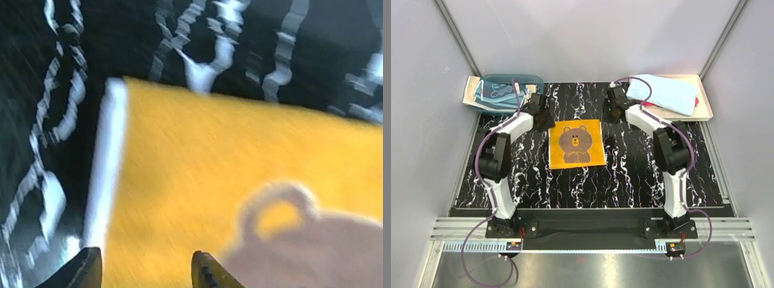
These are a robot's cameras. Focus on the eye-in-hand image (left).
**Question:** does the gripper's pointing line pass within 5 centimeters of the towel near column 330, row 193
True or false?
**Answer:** false

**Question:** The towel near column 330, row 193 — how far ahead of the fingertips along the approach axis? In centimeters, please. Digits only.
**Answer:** 5.9

